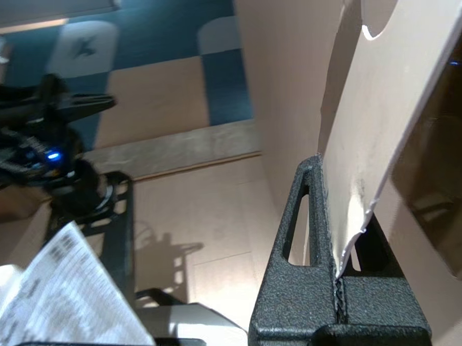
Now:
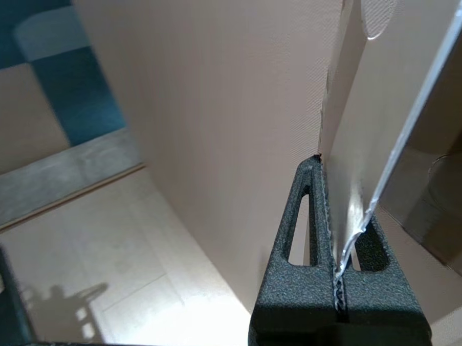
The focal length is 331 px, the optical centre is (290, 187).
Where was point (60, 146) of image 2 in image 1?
[202, 124]
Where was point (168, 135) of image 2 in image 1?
[275, 122]
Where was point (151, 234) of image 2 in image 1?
[248, 214]
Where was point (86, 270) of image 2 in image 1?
[191, 228]
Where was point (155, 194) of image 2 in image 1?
[261, 180]
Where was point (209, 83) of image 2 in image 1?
[301, 69]
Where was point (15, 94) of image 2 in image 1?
[184, 79]
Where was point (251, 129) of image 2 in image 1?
[323, 113]
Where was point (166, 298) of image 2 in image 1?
[244, 273]
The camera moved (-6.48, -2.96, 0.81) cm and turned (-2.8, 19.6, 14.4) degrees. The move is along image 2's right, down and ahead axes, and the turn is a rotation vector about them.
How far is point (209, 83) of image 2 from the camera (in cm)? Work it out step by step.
In image 1: (301, 69)
Lens distortion: small
With the camera's turn undone = (301, 69) rotated by (2.8, -19.6, -14.4) degrees = (149, 58)
Disparity in x = 149 − 209 = -60 px
Pixels from centre = 149 − 290 = -141 px
Depth = (focal length × move right − pixels from centre × move ahead) / disparity = (331 × (-6.48) − (-141) × 0.81) / (-60) = (-2144.88 − (-114.21)) / (-60) = -2030.67 / (-60) = 33.8 cm
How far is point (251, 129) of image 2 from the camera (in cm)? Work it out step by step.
In image 1: (323, 113)
Lens distortion: small
With the camera's turn undone = (323, 113) rotated by (2.8, -19.6, -14.4) degrees = (186, 101)
Disparity in x = 186 − 251 = -65 px
Pixels from centre = 186 − 290 = -104 px
Depth = (focal length × move right − pixels from centre × move ahead) / disparity = (331 × (-6.48) − (-104) × 0.81) / (-65) = (-2144.88 − (-84.24)) / (-65) = -2060.64 / (-65) = 31.7 cm
